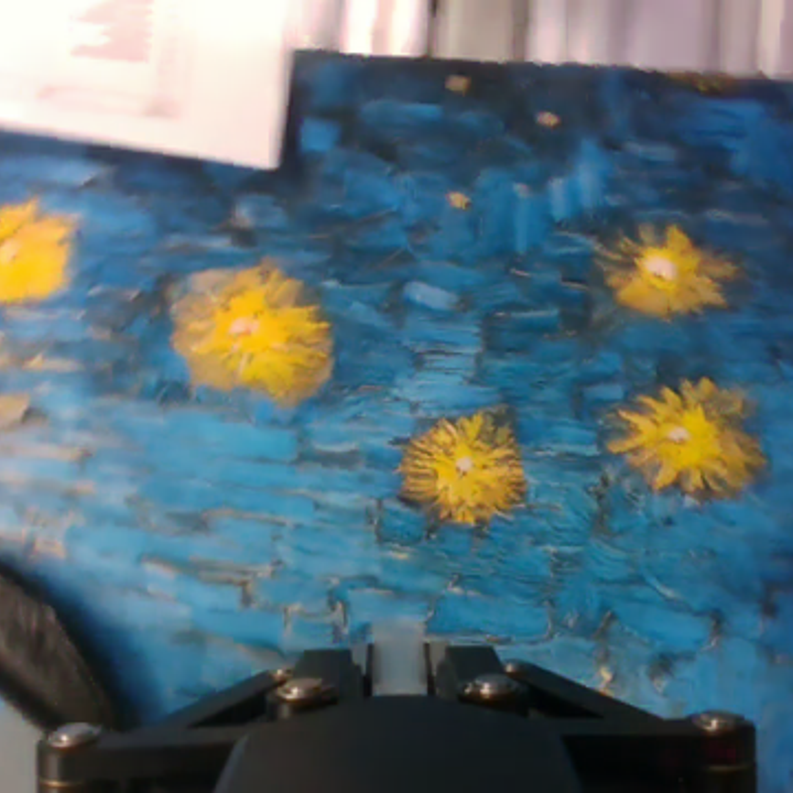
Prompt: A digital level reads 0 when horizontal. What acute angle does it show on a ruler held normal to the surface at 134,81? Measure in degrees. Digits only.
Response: 81

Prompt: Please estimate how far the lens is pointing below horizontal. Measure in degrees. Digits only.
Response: 87

